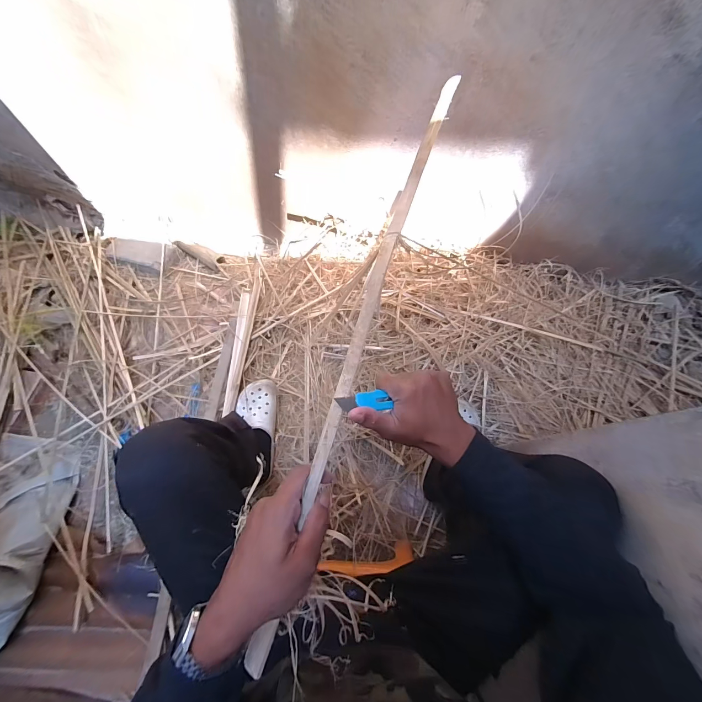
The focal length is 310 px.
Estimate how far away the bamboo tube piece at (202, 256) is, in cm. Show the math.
Endpoints: (173, 242), (220, 269)
Actual size ≈ 18.4 cm
Apparent size = √((220 - 173)² + (269 - 242)²) = 54 px
Depth = focal length · actual size / apparent size = 310 · 18.4 / 54 = 105.6 cm
